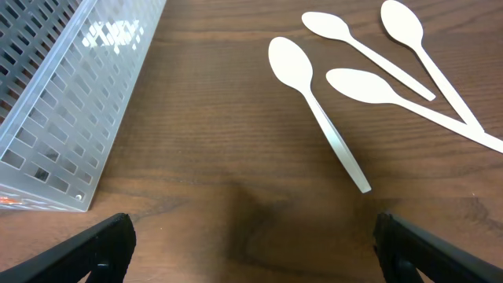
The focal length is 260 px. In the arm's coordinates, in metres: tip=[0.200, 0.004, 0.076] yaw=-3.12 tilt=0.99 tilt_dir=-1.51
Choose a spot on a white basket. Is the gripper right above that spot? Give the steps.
White basket: pixel (75, 42)
Going straight down, the gripper lands at: (258, 262)
Gap right in the picture ≈ -0.122 m
Gap up in the picture ≈ 0.130 m
Picture right, in the arm's axes = (cos(yaw), sin(yaw)) = (cos(-3.12), sin(-3.12)) = (-1.000, -0.022)
Picture up, in the arm's axes = (-sin(yaw), cos(yaw)) = (0.022, -1.000)
Move = gap right × picture right + gap up × picture up = -0.122 × (-1.000, -0.022) + 0.130 × (0.022, -1.000) = (0.125, -0.127) m
Target = tip + move = (0.200, 0.004) + (0.125, -0.127) = (0.325, -0.123) m
Length of the move = √(0.125² + (-0.127)²) = 0.178 m
Lined up (within 0.02 m)? 0.178 ≥ 0.02, so no
